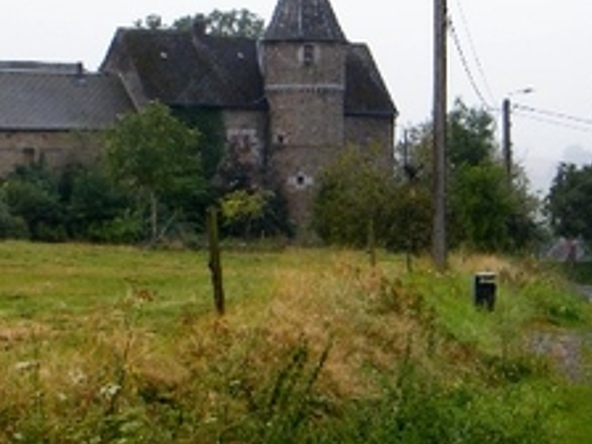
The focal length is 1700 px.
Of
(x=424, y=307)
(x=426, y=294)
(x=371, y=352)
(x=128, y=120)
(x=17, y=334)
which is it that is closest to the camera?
(x=17, y=334)

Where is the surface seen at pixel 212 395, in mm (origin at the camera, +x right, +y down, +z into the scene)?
(-651, 1354, 13304)

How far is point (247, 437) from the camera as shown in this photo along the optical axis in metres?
12.8

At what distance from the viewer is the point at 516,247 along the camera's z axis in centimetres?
5728

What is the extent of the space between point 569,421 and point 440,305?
26.3 ft

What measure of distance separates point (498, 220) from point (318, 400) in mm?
38613

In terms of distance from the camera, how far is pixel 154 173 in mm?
70876

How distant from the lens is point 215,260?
17150 millimetres

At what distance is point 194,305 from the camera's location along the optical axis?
21.8 meters

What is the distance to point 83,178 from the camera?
76.1 meters

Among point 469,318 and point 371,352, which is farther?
point 469,318

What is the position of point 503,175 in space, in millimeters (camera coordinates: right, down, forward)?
(6519, -1452, 53904)

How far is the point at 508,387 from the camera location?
21483 millimetres

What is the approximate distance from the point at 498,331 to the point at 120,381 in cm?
1487

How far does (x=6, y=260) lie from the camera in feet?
122

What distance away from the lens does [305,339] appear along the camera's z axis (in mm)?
15850

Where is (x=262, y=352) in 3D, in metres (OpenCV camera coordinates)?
(-0.29, 1.16, 15.11)

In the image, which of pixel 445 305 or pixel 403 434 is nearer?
pixel 403 434

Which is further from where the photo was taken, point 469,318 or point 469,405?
point 469,318

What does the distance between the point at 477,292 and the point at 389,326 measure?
11.7 metres

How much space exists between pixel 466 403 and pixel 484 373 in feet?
13.1

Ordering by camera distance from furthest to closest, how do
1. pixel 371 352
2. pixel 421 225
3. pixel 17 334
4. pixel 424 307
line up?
1. pixel 421 225
2. pixel 424 307
3. pixel 371 352
4. pixel 17 334

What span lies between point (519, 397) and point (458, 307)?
28.8ft
